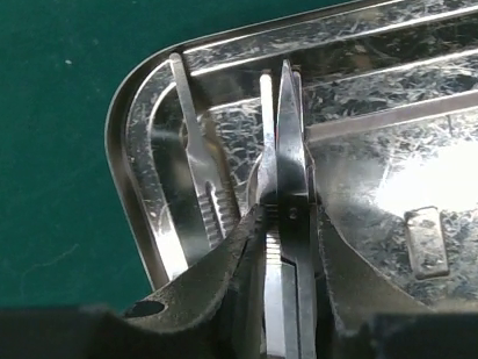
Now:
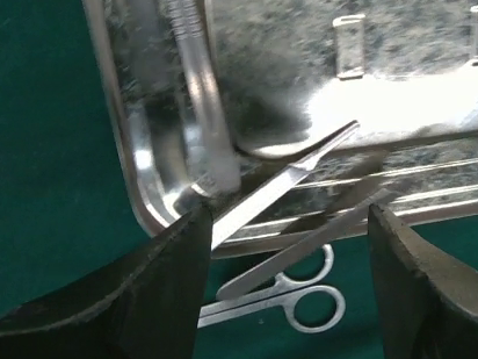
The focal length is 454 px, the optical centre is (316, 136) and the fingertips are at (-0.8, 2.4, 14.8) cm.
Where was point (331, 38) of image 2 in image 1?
[402, 235]
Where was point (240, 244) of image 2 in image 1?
out of view
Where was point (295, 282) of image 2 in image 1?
out of view
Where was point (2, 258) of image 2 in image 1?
out of view
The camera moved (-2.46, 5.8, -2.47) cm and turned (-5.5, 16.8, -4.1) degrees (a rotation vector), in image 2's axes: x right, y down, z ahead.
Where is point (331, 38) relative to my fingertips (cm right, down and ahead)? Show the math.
Same point in image 1: (402, 235)
Lens distortion: small
Without the rotation = (402, 235) rotated by (5.5, -16.8, 4.1) degrees = (262, 190)
Parallax in y = 190 - 38 = 152 px
Pixels from centre = 190 - 136 = 54 px
Depth = (focal length × move down - pixels from centre × move ahead) / parallax = (454 × 5.8 - 54 × (-2.47)) / 152 = (2633.2 - (-133.38)) / 152 = 2766.58 / 152 = 18.2 cm
Right of the camera = (x - centre x) × depth / focal length = (331 - 316) × 18.2 / 454 = 0.6 cm
Down from the camera = (y - centre y) × depth / focal length = (38 - 136) × 18.2 / 454 = -3.9 cm
Offset = (right, down, depth) - fingertips = (0.6, -3.9, 18.2) - (-0.8, 2.4, 14.8) = (1.4, -6.3, 3.4) cm
Between the fingers? no
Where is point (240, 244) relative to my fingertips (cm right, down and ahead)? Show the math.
Same point in image 1: out of view, so can't triangulate
Estimated depth ≈ 20.4 cm
Right of the camera = (x - centre x) × depth / focal length = (240 - 316) × 20.4 / 454 = -3.4 cm
Down from the camera = (y - centre y) × depth / focal length = (244 - 136) × 20.4 / 454 = 4.9 cm
Offset = (right, down, depth) - fingertips = (-3.4, 4.9, 20.4) - (-0.8, 2.4, 14.8) = (-2.6, 2.5, 5.6) cm
Between the fingers? no
